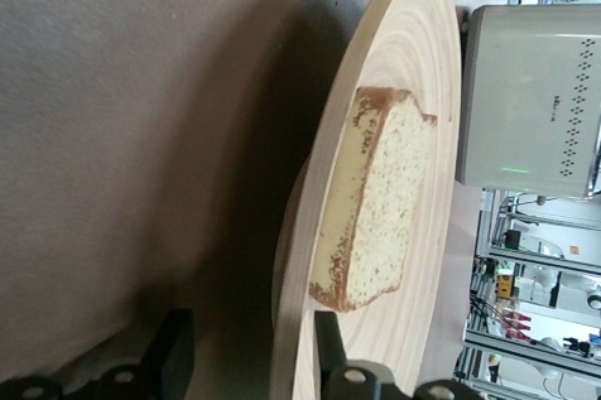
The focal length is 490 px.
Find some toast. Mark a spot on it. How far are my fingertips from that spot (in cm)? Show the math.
Where the fingertips would meet: at (252, 355), depth ≈ 16.4 cm
Toast: at (380, 196), depth ≈ 22.1 cm
Ahead = object depth − fingertip depth = 22.1 − 16.4 = 5.7 cm
Right of the fingertips ≈ 5.4 cm
Down from the fingertips ≈ -5.1 cm
Straight-line distance = √(ahead² + right² + down²) = √(5.7² + 5.4² + (-5.1)²) = 9.4 cm
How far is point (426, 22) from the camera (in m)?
0.276
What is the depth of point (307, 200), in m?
0.149
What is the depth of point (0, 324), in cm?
10.6
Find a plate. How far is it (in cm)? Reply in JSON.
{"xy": [431, 52], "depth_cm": 30.0}
